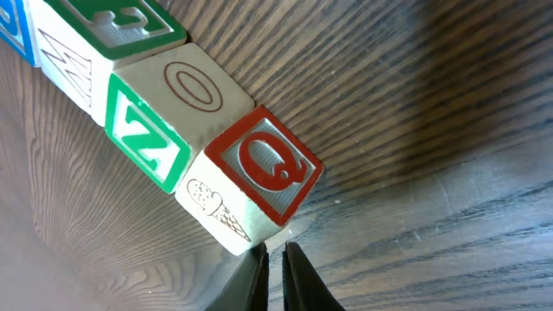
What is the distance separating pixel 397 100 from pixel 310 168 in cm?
3.3

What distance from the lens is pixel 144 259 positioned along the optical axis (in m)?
0.256

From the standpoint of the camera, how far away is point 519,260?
0.250 feet

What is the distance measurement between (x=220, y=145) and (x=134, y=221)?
0.582 feet

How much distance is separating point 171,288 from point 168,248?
0.257 feet

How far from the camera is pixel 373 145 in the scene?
81 millimetres

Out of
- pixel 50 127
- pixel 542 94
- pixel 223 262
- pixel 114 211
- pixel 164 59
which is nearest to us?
pixel 542 94

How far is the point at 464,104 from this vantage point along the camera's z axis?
6.4 centimetres

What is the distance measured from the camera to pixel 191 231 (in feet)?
0.567

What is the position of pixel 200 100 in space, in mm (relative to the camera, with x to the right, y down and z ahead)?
(-21, -16, 81)

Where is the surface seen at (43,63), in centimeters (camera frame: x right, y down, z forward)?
(-7.3, -2.9, 8.7)

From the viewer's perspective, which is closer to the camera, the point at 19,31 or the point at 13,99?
the point at 19,31

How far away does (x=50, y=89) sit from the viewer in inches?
6.69

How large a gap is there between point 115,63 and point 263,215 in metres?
0.055

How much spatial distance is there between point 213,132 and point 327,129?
0.111 ft

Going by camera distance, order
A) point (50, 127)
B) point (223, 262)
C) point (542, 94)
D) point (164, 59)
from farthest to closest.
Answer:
1. point (50, 127)
2. point (223, 262)
3. point (164, 59)
4. point (542, 94)

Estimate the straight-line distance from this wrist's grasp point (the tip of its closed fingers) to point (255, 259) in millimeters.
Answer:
19

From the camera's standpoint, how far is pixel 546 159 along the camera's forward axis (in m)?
0.061

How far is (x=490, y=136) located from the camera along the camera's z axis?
0.211 ft

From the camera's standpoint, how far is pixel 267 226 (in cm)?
7.6

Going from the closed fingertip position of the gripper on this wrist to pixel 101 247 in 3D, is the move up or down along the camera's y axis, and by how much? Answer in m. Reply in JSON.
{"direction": "down", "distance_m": 0.072}

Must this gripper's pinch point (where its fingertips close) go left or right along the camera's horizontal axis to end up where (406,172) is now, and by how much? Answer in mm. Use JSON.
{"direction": "right", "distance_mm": 38}

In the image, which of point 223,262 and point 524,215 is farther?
point 223,262

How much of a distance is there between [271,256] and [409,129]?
96 millimetres

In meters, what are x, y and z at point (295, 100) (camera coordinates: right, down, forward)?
(0.007, -0.016, 0.086)

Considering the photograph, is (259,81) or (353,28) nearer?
(353,28)

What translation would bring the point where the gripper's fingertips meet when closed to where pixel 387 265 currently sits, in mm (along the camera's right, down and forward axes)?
(42, 6, 8)
